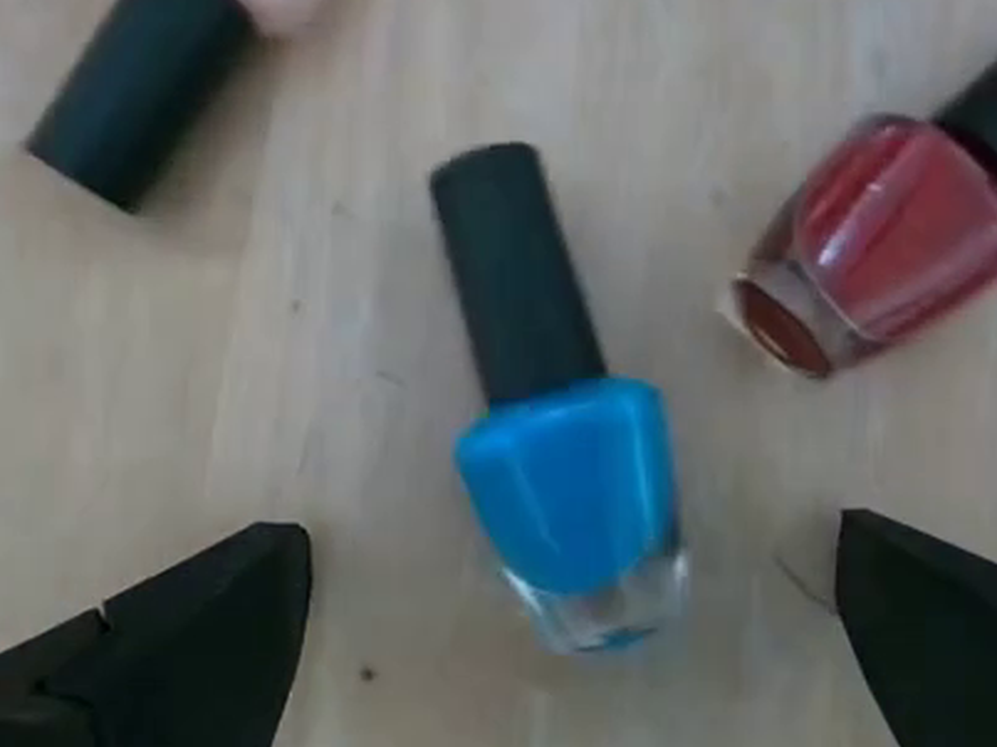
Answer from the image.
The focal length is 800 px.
What's the straight-line gap from fingertip to the teal nail polish bottle at [562, 478]?
Options: 0.019 m | 0.030 m
=> 0.019 m
What's the straight-line gap from fingertip to the red bottle at [886, 226]?
Options: 0.056 m | 0.089 m
=> 0.056 m
